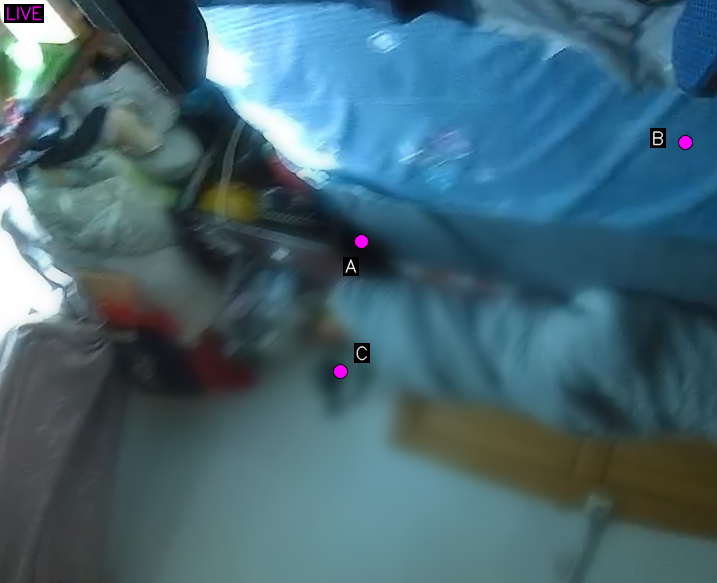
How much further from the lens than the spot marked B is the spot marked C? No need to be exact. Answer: Something like 4 feet.
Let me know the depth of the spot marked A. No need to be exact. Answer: About 5 feet from the camera.
